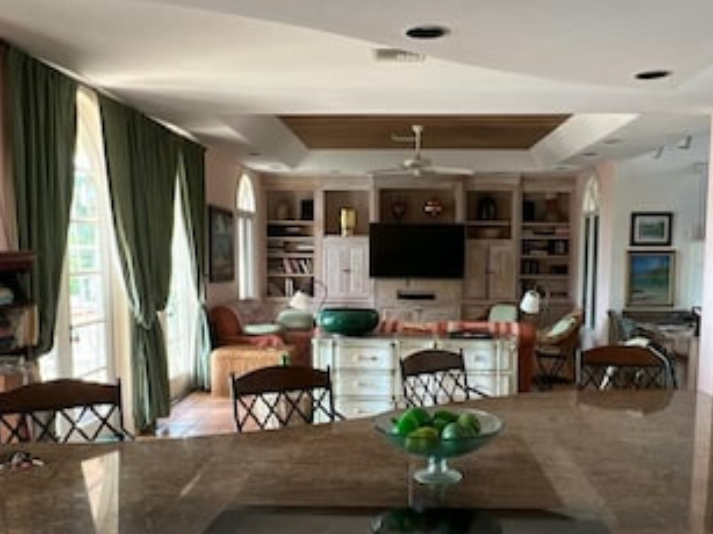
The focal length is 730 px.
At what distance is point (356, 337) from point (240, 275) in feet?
14.4

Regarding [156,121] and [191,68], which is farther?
[156,121]

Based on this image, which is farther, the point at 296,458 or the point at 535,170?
the point at 535,170

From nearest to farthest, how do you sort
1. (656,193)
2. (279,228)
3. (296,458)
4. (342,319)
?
(296,458)
(342,319)
(656,193)
(279,228)

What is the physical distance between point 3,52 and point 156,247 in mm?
2288

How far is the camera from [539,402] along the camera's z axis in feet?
8.63

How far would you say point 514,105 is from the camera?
214 inches

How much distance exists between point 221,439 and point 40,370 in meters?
2.59

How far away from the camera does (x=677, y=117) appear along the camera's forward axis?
5.67m

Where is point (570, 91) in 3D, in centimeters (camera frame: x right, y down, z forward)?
(141, -113, 485)

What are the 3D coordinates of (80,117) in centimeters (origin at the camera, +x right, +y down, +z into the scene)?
(-184, -98, 518)

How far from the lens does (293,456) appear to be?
1.99 metres

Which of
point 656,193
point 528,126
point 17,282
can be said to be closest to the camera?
point 17,282

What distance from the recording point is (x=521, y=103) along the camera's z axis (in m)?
5.32

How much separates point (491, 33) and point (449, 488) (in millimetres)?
1840

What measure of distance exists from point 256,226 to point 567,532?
29.7 feet

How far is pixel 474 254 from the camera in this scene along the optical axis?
1006cm

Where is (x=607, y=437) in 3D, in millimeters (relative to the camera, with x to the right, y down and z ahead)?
(771, 524, 2139)

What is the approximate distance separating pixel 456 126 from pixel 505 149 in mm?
1843

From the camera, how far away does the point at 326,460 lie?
195 cm

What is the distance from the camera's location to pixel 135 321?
5.73m

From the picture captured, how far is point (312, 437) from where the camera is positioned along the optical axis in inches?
85.3
